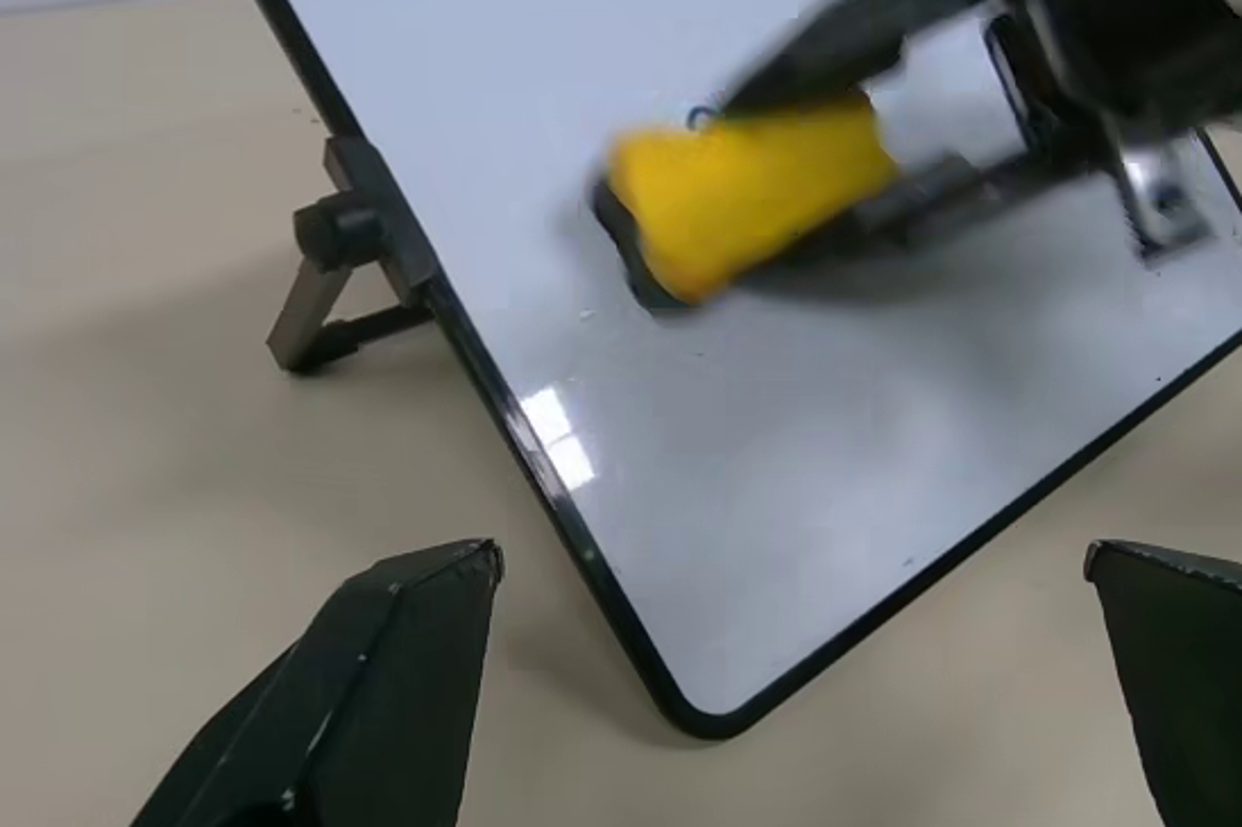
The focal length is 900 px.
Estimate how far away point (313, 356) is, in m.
0.257
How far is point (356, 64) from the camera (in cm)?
18.0
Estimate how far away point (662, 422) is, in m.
0.193
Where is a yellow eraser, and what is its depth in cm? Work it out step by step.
Location: (721, 195)
Opposite edges: (711, 122), (787, 245)
Size in the image = √((787 - 711)² + (245 - 122)²) = 145 px
Actual size ≈ 3.1 cm
Depth = focal length × actual size / size in the image = 900 × 3.1 / 145 = 19.2 cm
